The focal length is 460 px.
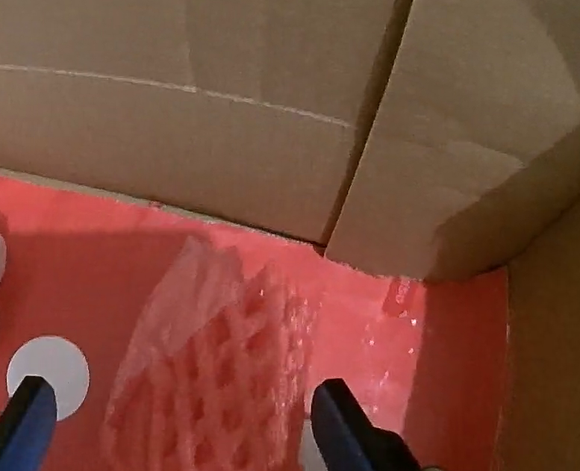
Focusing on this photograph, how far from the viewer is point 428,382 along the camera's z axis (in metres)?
0.166

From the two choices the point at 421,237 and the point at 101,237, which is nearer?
the point at 421,237

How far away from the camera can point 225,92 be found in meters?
0.104

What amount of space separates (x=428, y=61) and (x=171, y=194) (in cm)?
9.5

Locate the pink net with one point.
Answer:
(222, 426)

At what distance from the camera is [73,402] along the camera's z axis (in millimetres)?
148

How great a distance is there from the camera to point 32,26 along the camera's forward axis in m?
0.091

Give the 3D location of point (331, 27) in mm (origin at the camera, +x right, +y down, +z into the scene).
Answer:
(9, -40, 83)

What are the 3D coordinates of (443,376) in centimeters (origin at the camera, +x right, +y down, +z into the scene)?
(6.0, 5.1, 16.3)

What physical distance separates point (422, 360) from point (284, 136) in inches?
4.20

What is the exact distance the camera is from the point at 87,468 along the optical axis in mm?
138

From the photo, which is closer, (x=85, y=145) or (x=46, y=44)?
(x=46, y=44)

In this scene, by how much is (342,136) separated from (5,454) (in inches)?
3.99

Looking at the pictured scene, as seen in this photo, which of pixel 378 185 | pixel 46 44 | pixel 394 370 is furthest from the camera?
pixel 394 370

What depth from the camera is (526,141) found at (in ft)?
0.305

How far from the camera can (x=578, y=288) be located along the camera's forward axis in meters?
0.111

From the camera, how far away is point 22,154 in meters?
0.143

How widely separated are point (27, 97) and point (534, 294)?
166 mm
